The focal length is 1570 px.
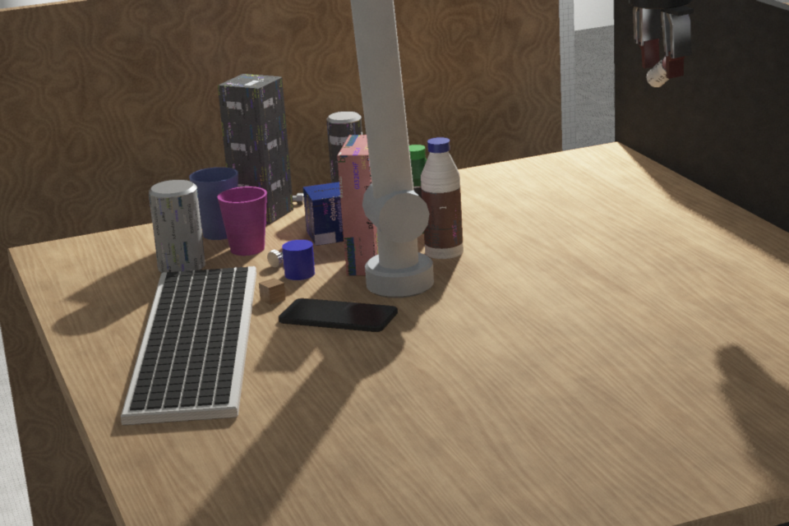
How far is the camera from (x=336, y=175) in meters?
2.406

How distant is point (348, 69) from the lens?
106.19 inches

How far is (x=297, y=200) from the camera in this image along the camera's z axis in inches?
95.36

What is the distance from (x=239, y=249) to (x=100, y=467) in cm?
61.6

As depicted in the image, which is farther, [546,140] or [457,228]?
[546,140]

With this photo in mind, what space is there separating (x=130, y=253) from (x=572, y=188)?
2.235 feet

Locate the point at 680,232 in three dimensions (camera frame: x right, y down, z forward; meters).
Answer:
(0.403, -0.044, 2.220)

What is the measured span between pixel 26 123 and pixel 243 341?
80.2 cm

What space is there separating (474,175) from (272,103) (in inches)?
14.85

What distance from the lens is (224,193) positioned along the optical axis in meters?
2.246

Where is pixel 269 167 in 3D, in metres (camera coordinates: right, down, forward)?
(-0.186, -0.142, 2.329)

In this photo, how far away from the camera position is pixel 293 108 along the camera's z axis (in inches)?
105.70

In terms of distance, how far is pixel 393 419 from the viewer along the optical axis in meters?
1.733

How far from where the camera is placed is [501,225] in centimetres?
228.9

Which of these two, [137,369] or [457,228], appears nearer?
[137,369]

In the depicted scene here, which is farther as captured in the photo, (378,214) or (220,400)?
(378,214)

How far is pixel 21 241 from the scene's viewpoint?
2.593 meters
